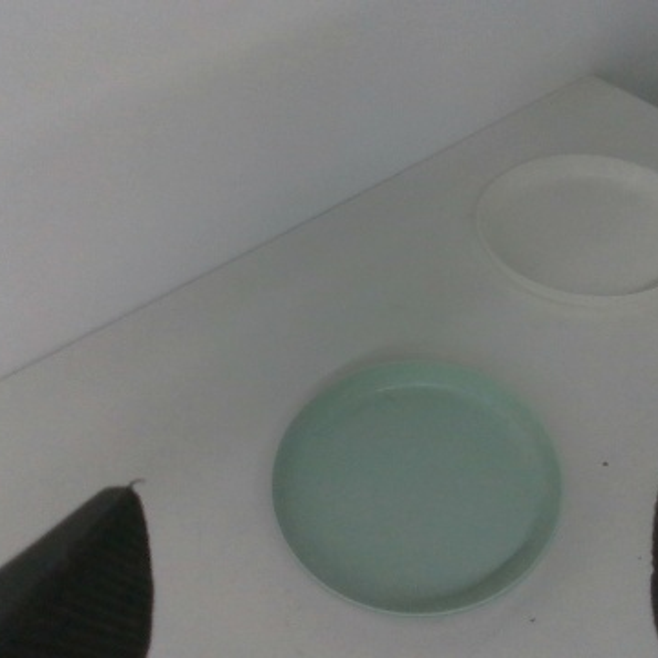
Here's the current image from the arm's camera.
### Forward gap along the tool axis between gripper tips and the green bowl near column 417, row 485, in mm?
It's 372 millimeters.

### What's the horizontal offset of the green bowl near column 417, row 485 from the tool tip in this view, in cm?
About 2.5 centimeters right, I think.

